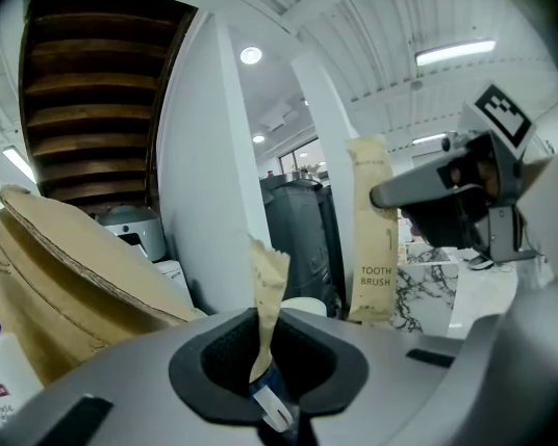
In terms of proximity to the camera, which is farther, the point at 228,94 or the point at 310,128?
the point at 310,128

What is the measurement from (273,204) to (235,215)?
0.875 ft

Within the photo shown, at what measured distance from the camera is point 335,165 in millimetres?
1134

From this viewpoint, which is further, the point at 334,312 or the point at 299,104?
the point at 299,104

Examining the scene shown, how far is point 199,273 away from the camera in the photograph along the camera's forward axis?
0.963m

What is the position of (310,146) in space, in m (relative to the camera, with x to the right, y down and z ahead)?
(1.247, -2.970, 5.755)

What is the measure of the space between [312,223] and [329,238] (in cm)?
46.3

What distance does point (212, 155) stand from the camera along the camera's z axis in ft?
2.105

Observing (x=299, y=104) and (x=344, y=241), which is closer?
(x=344, y=241)

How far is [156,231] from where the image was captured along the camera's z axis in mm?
928

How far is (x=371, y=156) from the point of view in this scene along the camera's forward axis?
0.163 metres

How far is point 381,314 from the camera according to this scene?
136mm

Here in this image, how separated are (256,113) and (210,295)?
5.807 metres

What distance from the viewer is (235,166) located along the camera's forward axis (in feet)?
1.761

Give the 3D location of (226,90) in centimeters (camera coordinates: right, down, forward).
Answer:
(-20.9, -57.0, 54.0)

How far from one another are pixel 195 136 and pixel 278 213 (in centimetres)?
64.8

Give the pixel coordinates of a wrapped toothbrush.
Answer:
(268, 280)

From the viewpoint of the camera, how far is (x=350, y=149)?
0.566 ft
